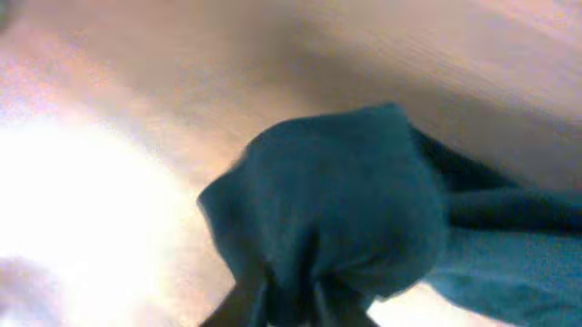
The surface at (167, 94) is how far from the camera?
Around 0.334 metres.
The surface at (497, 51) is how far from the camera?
Around 0.301 metres.
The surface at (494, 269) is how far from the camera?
Around 0.234 metres.
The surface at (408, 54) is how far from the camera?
Around 0.311 metres.
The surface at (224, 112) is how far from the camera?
Around 0.323 metres.
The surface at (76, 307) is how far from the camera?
Around 0.305 metres.
